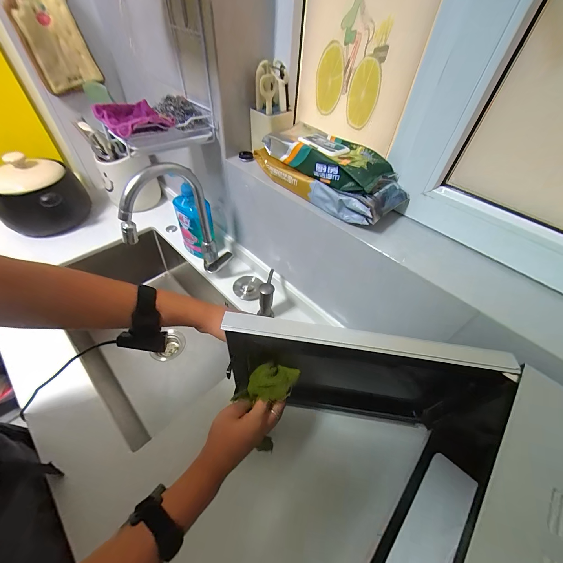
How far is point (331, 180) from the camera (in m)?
0.488
